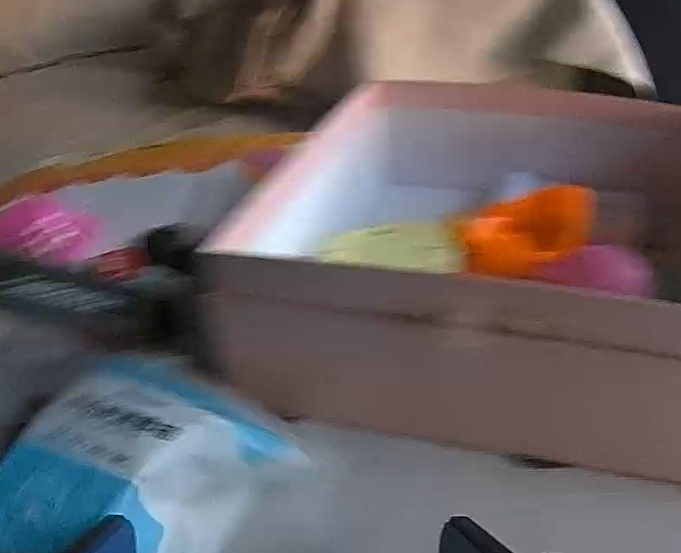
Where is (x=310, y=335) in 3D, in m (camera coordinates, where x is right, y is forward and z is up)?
(-0.009, 0.208, -0.019)

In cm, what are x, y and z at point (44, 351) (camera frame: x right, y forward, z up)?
(-14.0, 28.5, -3.3)

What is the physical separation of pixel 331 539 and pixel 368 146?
234mm

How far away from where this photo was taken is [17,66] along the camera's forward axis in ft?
4.267

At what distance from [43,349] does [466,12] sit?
521 mm

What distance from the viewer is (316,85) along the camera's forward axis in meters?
0.693

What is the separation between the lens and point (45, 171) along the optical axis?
49.2 centimetres

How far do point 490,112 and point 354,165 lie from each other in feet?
0.265

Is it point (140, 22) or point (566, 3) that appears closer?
point (566, 3)

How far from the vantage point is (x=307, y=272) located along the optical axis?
0.198 metres

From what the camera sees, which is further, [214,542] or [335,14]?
[335,14]

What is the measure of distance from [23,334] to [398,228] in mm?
192

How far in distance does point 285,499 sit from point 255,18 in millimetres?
593

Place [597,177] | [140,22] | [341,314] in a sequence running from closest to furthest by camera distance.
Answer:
[341,314], [597,177], [140,22]

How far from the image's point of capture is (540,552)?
0.178 metres

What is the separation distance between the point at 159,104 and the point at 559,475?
2.578 ft

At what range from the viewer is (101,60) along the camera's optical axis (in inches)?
45.90

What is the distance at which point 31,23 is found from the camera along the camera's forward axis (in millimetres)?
1254

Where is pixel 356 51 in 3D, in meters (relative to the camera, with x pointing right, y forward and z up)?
(0.019, 0.640, 0.231)

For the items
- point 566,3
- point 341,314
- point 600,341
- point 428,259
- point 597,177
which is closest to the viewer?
point 600,341

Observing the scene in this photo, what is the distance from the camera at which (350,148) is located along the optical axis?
0.337 metres

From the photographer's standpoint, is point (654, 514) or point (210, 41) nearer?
point (654, 514)

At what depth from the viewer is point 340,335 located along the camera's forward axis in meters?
0.204
